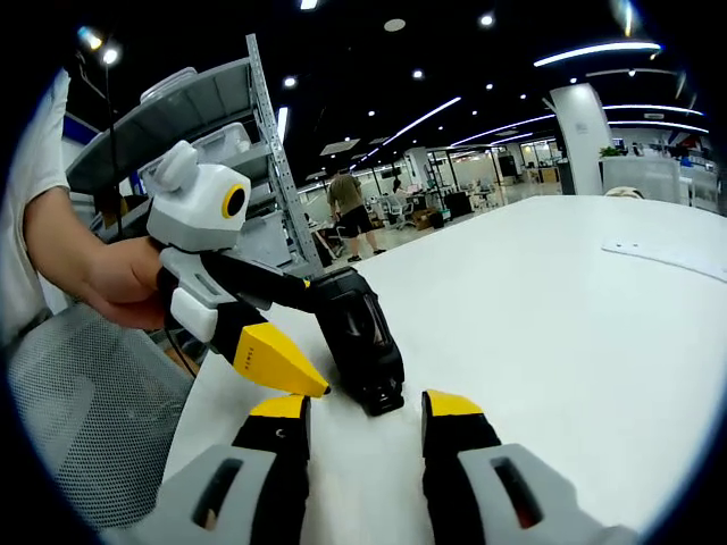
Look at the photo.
Input: distance camera the surface at 393,355
a. 76.3 cm
b. 35.0 cm
c. 7.3 cm
d. 16.0 cm
Output: d
Input: What's the as-the-crow-flies distance from the surface at 560,338 to the surface at 565,211?
a. 17.4 cm
b. 30.5 cm
c. 53.3 cm
Output: c
Input: Give the depth of the surface at 473,292 relative to the camera.
a. 16.2 cm
b. 26.3 cm
Output: b
Input: Distance of the surface at 410,172 from camera < 400 cm?
a. Yes
b. No
Output: b
Input: Report the depth value at the surface at 241,206.
a. 16.6 cm
b. 28.0 cm
Output: a
